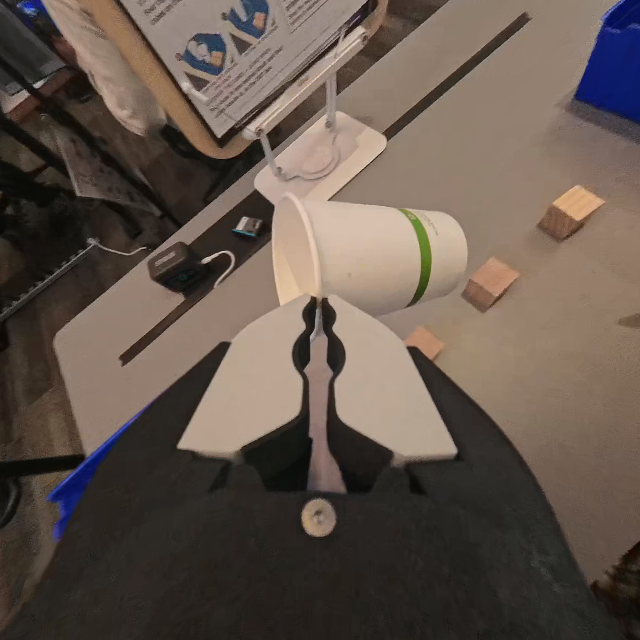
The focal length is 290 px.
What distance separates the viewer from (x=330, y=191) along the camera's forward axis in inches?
20.07

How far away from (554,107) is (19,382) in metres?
2.465

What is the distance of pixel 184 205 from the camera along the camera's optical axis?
1710 mm

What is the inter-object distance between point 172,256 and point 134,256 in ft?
4.997

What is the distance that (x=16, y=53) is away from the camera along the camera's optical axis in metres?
0.807

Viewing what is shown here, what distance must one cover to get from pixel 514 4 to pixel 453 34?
11.4cm

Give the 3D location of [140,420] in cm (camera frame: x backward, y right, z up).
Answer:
(-6.9, -4.3, -2.4)

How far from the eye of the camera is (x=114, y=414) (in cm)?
48.0

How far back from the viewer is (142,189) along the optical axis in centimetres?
123.9

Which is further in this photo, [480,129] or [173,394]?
[480,129]

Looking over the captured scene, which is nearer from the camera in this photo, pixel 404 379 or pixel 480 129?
pixel 404 379

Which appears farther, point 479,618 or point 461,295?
point 461,295

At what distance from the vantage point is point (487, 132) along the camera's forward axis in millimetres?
465

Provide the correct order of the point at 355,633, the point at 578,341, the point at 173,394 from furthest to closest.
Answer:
1. the point at 578,341
2. the point at 173,394
3. the point at 355,633

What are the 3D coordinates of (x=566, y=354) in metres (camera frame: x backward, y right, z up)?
(-0.338, 0.291, -0.040)

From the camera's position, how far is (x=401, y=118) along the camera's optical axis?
52.5 cm

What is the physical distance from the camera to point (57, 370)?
1577 millimetres

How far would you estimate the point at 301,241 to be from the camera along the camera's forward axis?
16.0 centimetres

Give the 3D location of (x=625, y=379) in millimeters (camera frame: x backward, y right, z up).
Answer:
(-316, 337, -65)

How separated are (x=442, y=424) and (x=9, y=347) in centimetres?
254.2

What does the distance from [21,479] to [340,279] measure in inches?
81.85

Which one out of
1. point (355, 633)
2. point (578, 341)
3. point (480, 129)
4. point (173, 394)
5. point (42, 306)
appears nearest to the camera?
point (355, 633)

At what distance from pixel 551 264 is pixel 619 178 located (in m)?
0.157
